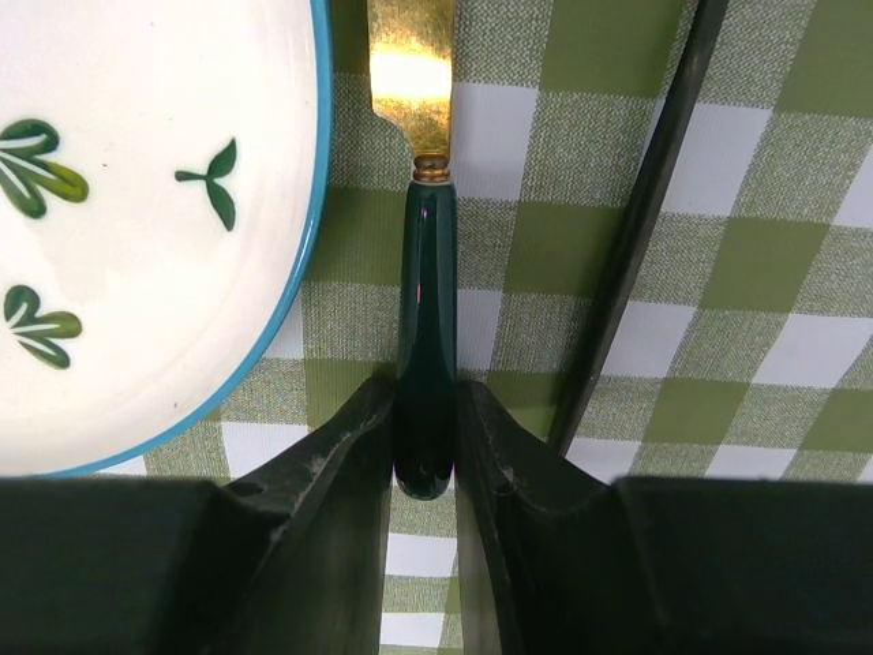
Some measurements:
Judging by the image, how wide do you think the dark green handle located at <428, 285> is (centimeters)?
1.3 centimeters
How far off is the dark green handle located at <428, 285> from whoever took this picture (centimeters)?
11.4 centimeters
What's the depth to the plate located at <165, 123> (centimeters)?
10.3 centimeters
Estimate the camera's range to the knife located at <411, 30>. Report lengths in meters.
0.096 meters
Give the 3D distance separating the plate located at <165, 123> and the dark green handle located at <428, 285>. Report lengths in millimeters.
61 millimeters
